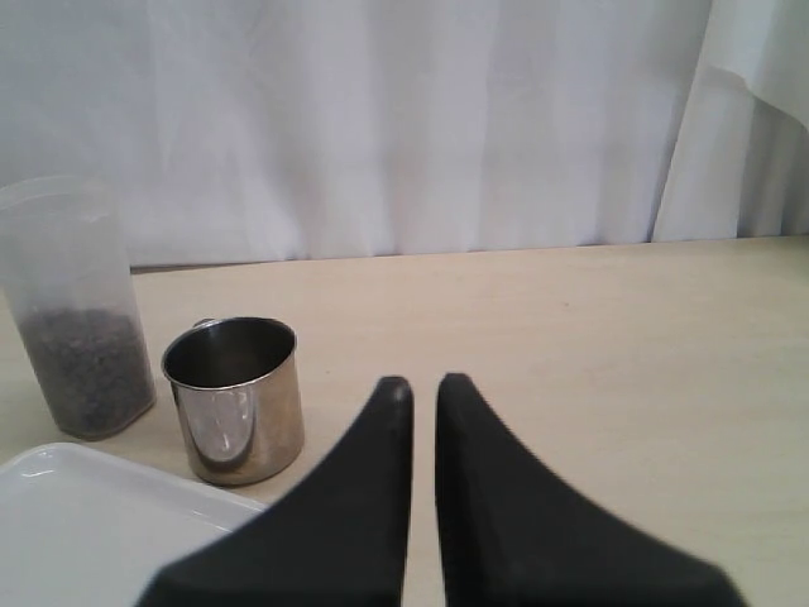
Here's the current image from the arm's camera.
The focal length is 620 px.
the empty mug located at (237, 402) real width = 7.7 centimeters
the empty mug located at (237, 402) tip-to-tip length = 11.0 centimeters
distance from camera to the empty mug located at (237, 402) = 37.2 centimeters
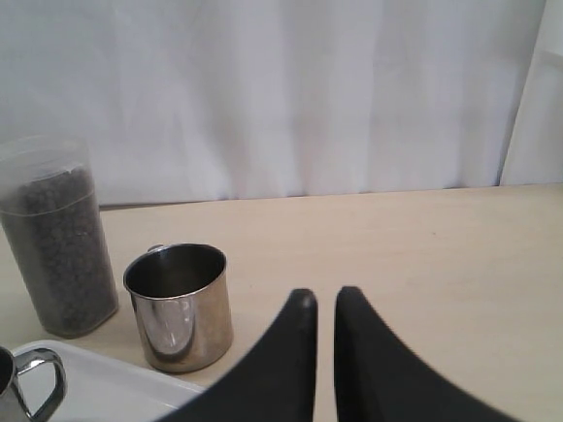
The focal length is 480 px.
the table mug located at (180, 307) real width = 7.6 centimeters
the table mug located at (180, 307) tip-to-tip length = 11.1 centimeters
distance from camera to the table mug located at (180, 307) = 37.1 centimeters
